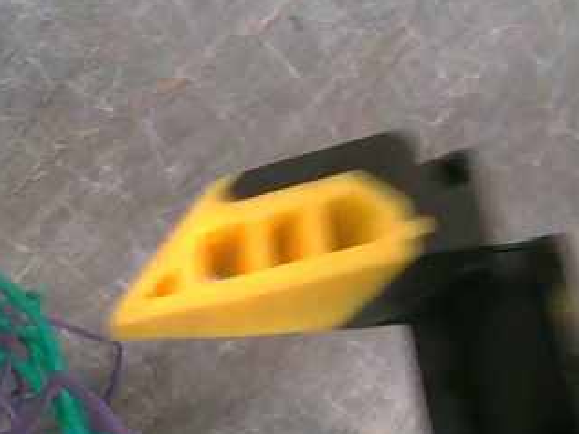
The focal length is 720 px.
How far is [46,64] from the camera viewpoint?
0.24 meters

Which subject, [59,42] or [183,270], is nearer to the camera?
[183,270]

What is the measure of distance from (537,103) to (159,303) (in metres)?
0.32

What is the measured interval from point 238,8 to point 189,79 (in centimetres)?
4.4

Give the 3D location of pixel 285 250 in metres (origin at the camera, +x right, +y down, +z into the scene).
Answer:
(-0.001, 0.007, 0.148)

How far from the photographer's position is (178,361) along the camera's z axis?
24.3 centimetres

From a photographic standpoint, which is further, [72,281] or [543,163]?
[543,163]

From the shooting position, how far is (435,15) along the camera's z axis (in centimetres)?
37.8

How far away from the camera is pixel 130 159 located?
0.834ft

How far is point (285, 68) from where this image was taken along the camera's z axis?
1.015ft

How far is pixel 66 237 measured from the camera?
23.1 centimetres

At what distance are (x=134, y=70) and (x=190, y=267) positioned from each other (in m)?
0.14

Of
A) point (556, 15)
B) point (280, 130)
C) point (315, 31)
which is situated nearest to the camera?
point (280, 130)

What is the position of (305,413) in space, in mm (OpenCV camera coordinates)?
(6, 74, 268)

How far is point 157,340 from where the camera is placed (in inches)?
9.55

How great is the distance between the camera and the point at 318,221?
0.14 metres

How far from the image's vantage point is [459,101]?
1.216 ft

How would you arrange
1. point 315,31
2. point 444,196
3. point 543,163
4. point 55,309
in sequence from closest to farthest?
point 444,196, point 55,309, point 315,31, point 543,163

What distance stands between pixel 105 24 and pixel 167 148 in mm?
51

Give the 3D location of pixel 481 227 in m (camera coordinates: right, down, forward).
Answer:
(0.035, 0.002, 0.142)

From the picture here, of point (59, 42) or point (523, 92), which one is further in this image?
point (523, 92)

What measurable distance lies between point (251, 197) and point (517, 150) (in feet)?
0.89
